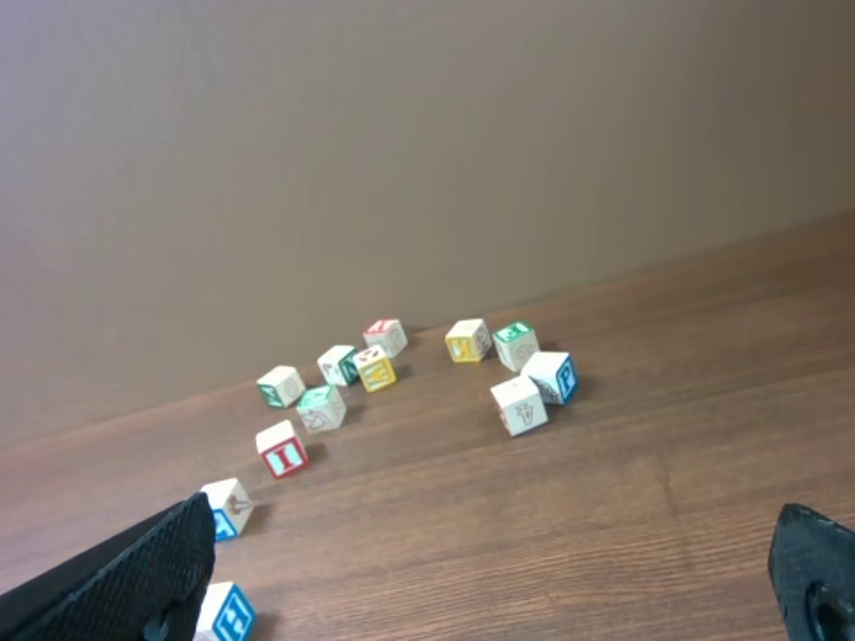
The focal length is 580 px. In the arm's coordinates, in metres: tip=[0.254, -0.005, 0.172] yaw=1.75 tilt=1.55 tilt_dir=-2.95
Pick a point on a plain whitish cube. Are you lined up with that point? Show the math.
Plain whitish cube: at (517, 394)
Where the gripper would land if it went straight down: below the picture
Offset right in the picture ≈ -0.030 m
Offset up in the picture ≈ 0.287 m
Picture right, in the arm's axes = (cos(yaw), sin(yaw)) = (cos(1.75), sin(1.75)) = (-0.178, 0.984)
Picture up, in the arm's axes = (-sin(yaw), cos(yaw)) = (-0.984, -0.178)
Move = offset right * picture right + offset up * picture up = -0.030 * (-0.178, 0.984) + 0.287 * (-0.984, -0.178) = (-0.277, -0.081) m
New position = tip + move = (0.254, -0.005) + (-0.277, -0.081) = (-0.023, -0.086) m
Length of the move = sqrt((-0.277)^2 + (-0.081)^2) = 0.289 m
Lined up (within 0.02 m)? 0.289 >= 0.02, so no
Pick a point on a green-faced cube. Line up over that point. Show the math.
Green-faced cube: at (517, 339)
Where the gripper would land if it went straight down: below the picture
Offset right in the picture ≈ -0.028 m
Offset up in the picture ≈ 0.373 m
Picture right, in the arm's axes = (cos(yaw), sin(yaw)) = (cos(1.75), sin(1.75)) = (-0.178, 0.984)
Picture up, in the arm's axes = (-sin(yaw), cos(yaw)) = (-0.984, -0.178)
Move = offset right * picture right + offset up * picture up = -0.028 * (-0.178, 0.984) + 0.373 * (-0.984, -0.178) = (-0.362, -0.094) m
New position = tip + move = (0.254, -0.005) + (-0.362, -0.094) = (-0.108, -0.099) m
Length of the move = sqrt((-0.362)^2 + (-0.094)^2) = 0.374 m
Lined up before moving (within 0.02 m)? 0.374 >= 0.02, so no
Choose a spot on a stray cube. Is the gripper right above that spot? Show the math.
Stray cube: at (227, 497)
Where the gripper would land if it went straight down: below the picture
Offset right in the picture ≈ -0.249 m
Offset up in the picture ≈ 0.245 m
Picture right, in the arm's axes = (cos(yaw), sin(yaw)) = (cos(1.75), sin(1.75)) = (-0.178, 0.984)
Picture up, in the arm's axes = (-sin(yaw), cos(yaw)) = (-0.984, -0.178)
Move = offset right * picture right + offset up * picture up = -0.249 * (-0.178, 0.984) + 0.245 * (-0.984, -0.178) = (-0.197, -0.289) m
New position = tip + move = (0.254, -0.005) + (-0.197, -0.289) = (0.057, -0.294) m
Length of the move = sqrt((-0.197)^2 + (-0.289)^2) = 0.350 m
Lined up (within 0.02 m)? 0.350 >= 0.02, so no
